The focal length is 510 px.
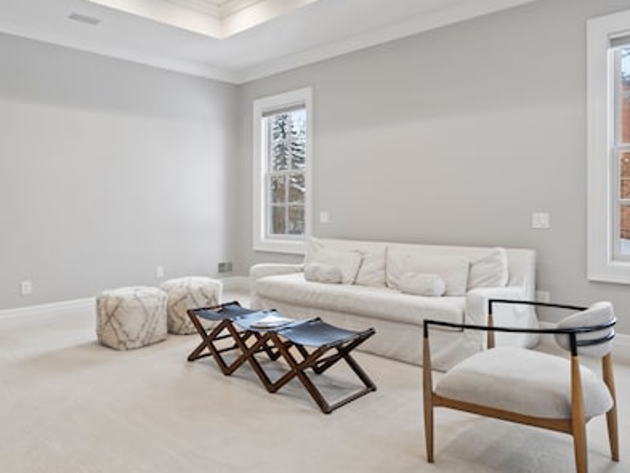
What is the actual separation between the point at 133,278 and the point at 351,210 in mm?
2623

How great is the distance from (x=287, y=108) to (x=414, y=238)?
8.15 ft

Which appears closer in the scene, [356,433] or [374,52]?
[356,433]

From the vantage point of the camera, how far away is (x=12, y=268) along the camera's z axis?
5.00m

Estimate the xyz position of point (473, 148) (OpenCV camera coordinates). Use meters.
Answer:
(1.43, -0.80, 4.50)

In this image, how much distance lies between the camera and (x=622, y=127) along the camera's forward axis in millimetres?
3791

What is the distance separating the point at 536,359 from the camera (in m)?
2.28

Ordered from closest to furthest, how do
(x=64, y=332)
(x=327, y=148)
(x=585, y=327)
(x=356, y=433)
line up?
(x=585, y=327)
(x=356, y=433)
(x=64, y=332)
(x=327, y=148)

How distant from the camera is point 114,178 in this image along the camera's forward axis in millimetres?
5682

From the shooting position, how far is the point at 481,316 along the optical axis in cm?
343

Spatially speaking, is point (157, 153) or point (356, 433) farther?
point (157, 153)

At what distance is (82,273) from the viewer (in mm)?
5485

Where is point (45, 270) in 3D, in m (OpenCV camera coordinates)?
(-2.73, 0.33, 5.21)

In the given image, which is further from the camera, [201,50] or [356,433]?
[201,50]

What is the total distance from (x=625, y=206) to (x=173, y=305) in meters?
3.78

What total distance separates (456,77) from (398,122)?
0.74 meters

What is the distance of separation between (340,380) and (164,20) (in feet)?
12.7

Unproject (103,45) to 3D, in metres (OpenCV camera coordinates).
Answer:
(-2.33, -2.10, 5.47)

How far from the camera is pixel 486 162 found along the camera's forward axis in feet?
14.5

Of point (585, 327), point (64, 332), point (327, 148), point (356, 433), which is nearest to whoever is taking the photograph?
point (585, 327)

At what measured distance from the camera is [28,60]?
4986mm

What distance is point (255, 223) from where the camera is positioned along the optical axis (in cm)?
671

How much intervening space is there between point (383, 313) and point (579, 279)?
155 cm
